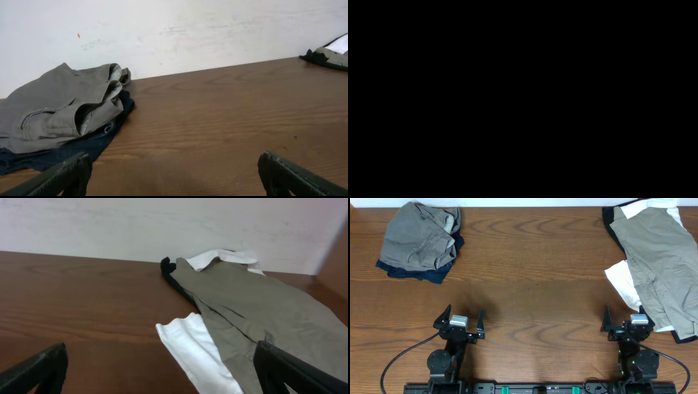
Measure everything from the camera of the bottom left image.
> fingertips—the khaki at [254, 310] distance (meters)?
0.364 metres
